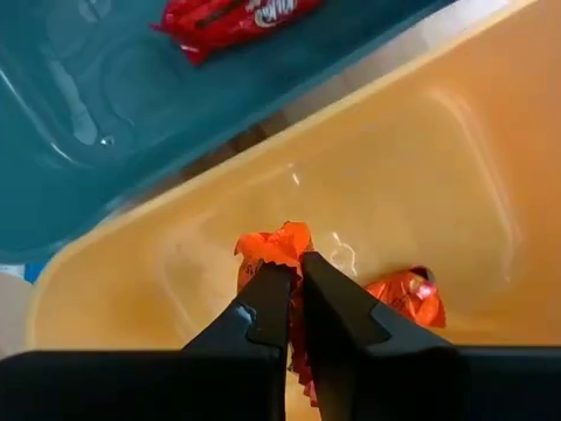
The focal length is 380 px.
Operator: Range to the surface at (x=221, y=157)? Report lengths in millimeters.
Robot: 174 millimeters.
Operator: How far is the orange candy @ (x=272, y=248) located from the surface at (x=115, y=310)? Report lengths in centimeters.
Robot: 8.1 centimeters.
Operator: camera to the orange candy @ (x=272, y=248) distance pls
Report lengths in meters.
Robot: 0.100 meters.
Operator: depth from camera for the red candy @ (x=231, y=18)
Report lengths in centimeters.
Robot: 15.1 centimeters.
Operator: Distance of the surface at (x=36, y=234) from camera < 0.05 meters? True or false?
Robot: False.
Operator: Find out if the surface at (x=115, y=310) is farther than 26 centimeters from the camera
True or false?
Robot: False.
